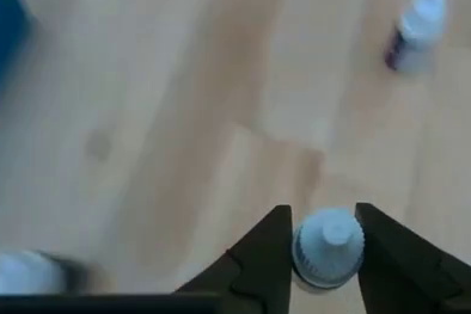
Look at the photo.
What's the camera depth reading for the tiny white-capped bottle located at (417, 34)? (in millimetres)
185 mm

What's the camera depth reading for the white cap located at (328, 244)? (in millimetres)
83 mm

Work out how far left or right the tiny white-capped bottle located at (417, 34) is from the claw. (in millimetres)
50 mm to the right

